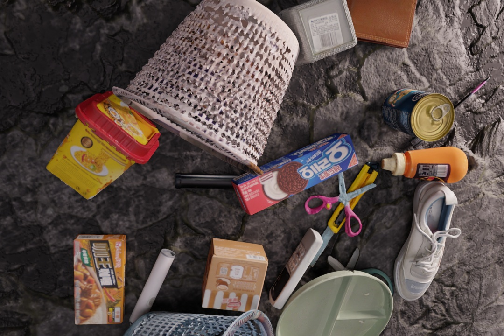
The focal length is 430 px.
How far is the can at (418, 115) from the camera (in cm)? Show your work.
Opposite edges: (382, 114), (454, 114)
True size across the line of sight ≈ 12.1 cm
Size in the image = 454 - 382 = 72 px
Distance = focal length * true size / size in the image = 430 * 12.1 / 72 = 72.3 cm
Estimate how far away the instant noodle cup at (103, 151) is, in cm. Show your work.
Opposite edges: (137, 111), (76, 191)
True size across the line of sight ≈ 14.7 cm
Size in the image = sqrt((137 - 76)^2 + (191 - 111)^2) = 101 px
Distance = focal length * true size / size in the image = 430 * 14.7 / 101 = 62.6 cm
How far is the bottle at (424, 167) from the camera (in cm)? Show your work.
Opposite edges: (381, 164), (468, 164)
True size across the line of sight ≈ 15.7 cm
Size in the image = 468 - 381 = 87 px
Distance = focal length * true size / size in the image = 430 * 15.7 / 87 = 77.6 cm
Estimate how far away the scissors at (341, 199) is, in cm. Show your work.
Opposite edges: (304, 205), (362, 226)
True size across the line of sight ≈ 10.9 cm
Size in the image = sqrt((362 - 304)^2 + (226 - 205)^2) = 62 px
Distance = focal length * true size / size in the image = 430 * 10.9 / 62 = 75.6 cm
